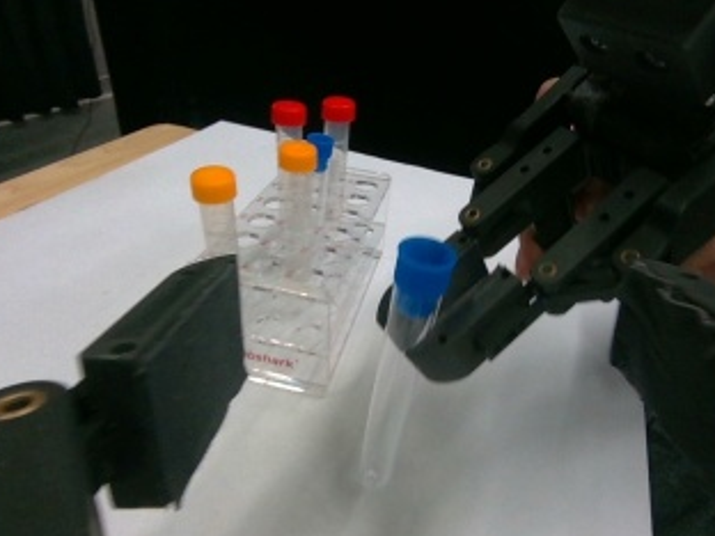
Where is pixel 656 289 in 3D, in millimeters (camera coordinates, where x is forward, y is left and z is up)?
(78, -48, -4)

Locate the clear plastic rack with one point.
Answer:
(303,278)

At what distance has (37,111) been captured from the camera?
2.181 meters

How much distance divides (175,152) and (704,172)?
1.731ft

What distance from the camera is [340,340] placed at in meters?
0.321

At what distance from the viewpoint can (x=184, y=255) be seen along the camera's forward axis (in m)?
0.395

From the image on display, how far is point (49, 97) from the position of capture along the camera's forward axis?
2.204 metres

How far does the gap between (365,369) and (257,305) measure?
8.2cm

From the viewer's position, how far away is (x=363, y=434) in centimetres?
26.8

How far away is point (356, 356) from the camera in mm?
316

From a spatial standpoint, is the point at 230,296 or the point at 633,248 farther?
the point at 633,248

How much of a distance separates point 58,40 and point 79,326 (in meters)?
2.344

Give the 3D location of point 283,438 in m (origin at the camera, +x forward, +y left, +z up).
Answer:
(0.263, 0.039, -0.090)

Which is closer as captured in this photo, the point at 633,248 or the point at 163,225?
the point at 633,248

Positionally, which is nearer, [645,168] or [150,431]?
[150,431]

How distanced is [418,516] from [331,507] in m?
0.041

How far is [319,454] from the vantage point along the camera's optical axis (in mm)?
256

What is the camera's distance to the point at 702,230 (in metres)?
0.137
